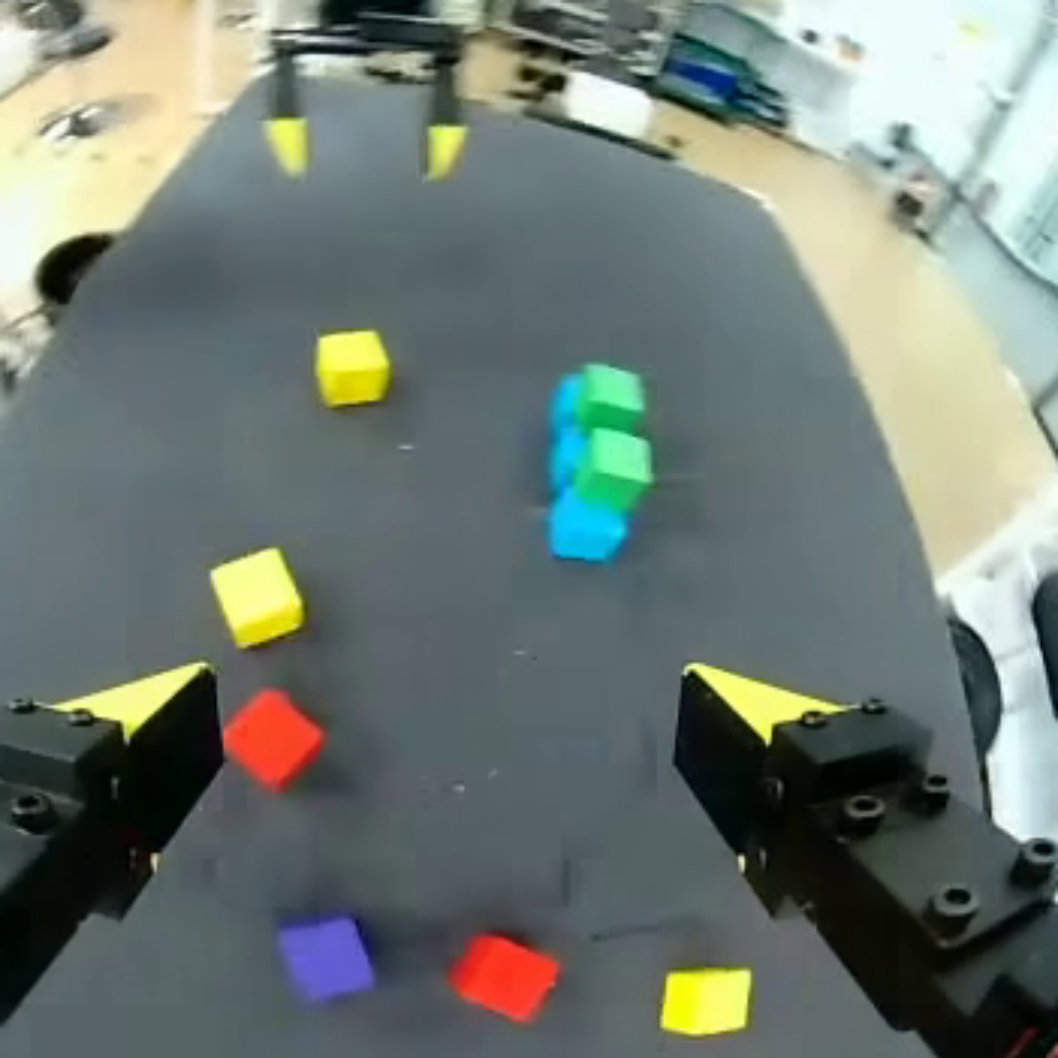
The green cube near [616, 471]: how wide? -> About 39 millimetres.
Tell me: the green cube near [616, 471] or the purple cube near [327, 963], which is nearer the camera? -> The purple cube.
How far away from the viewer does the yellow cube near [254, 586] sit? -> About 262 millimetres.
